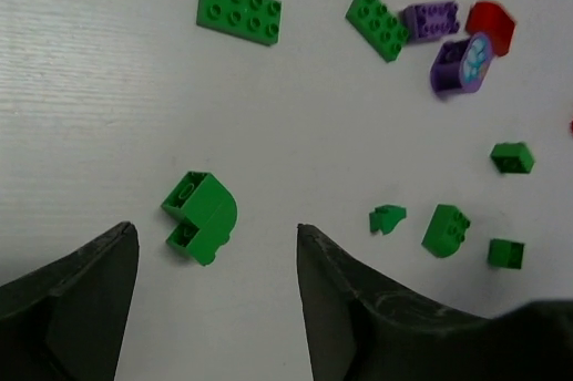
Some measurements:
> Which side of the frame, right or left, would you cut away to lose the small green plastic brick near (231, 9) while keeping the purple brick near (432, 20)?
left
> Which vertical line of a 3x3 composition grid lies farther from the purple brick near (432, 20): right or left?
left
